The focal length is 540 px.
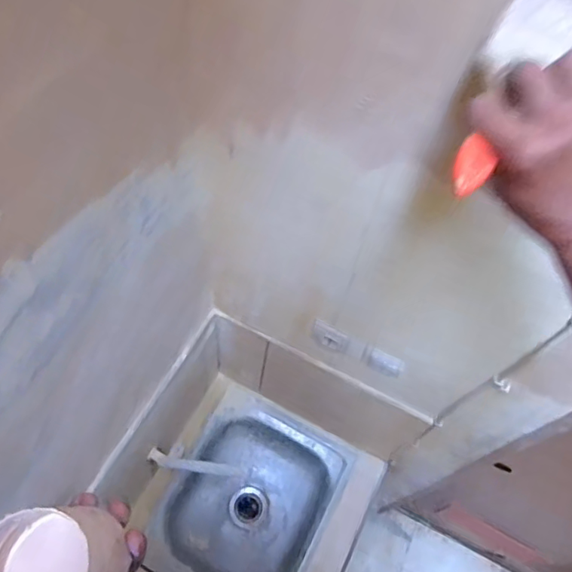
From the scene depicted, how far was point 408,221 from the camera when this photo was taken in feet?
2.28

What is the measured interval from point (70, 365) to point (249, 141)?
0.40m

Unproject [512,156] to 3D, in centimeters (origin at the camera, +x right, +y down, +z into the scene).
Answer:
(15.0, -8.6, 35.6)

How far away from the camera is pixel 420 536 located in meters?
2.13

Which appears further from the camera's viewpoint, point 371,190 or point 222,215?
point 222,215

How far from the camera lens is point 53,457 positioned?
0.84m

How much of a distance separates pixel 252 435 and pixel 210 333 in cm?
44.7

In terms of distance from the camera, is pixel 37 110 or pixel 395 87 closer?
pixel 37 110

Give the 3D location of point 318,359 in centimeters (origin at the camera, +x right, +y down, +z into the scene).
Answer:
(7.0, 16.0, 117.3)

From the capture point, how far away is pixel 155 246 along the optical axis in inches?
32.38

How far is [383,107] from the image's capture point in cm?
58.6

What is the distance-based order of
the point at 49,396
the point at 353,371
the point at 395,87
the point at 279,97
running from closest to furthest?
1. the point at 395,87
2. the point at 279,97
3. the point at 49,396
4. the point at 353,371

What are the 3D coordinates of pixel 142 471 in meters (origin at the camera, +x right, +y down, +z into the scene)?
(-0.337, 0.435, 1.265)

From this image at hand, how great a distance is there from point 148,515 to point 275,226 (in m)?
0.88

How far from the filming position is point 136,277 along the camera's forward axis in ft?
2.67

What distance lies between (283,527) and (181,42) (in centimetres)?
132.3

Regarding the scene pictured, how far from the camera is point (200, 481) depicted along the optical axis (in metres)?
1.53

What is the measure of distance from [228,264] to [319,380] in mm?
610

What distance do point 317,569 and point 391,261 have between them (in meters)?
0.95

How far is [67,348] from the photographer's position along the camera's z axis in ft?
2.36

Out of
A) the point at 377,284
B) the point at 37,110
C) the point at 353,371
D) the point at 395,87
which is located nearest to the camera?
the point at 37,110

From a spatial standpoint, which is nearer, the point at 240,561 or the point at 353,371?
the point at 353,371

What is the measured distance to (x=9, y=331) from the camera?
58.1 cm
